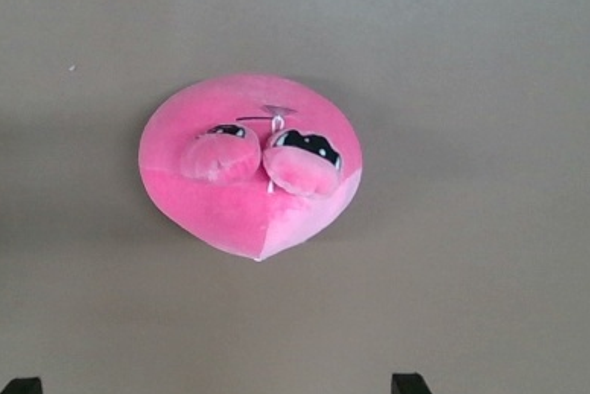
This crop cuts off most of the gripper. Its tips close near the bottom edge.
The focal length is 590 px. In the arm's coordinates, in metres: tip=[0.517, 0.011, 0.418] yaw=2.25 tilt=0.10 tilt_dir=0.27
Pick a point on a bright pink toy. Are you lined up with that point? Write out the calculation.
Bright pink toy: pixel (248, 158)
Going straight down, the gripper lands at: (253, 177)
Error right in the picture ≈ -0.001 m
Error up in the picture ≈ 0.019 m
Picture right, in the arm's axes = (cos(yaw), sin(yaw)) = (cos(2.25), sin(2.25)) = (-0.628, 0.778)
Picture up, in the arm's axes = (-sin(yaw), cos(yaw)) = (-0.778, -0.628)
Move = error right * picture right + error up * picture up = -0.001 * (-0.628, 0.778) + 0.019 * (-0.778, -0.628) = (-0.014, -0.013) m
Goal = tip + move = (0.517, 0.011) + (-0.014, -0.013) = (0.503, -0.002) m
Distance to move = sqrt((-0.014)^2 + (-0.013)^2) = 0.019 m
Lined up (within 0.02 m)? 0.019 < 0.02, so yes
